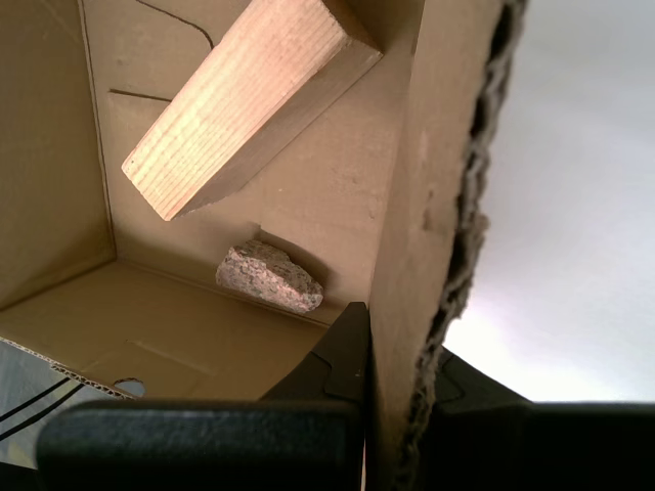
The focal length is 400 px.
The image puts the spot at pixel (151, 240) at a depth of 29.0 centimetres.
The spot at pixel (112, 160) sits deeper in the scene than the spot at pixel (499, 259), by 6.2 centimetres.
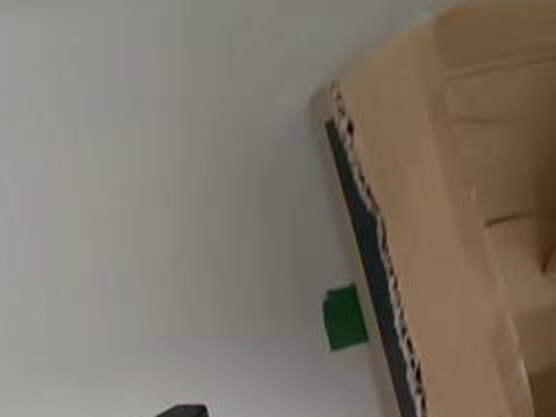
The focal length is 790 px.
The image puts the spot at pixel (517, 70) at a depth of 35.1 centimetres.
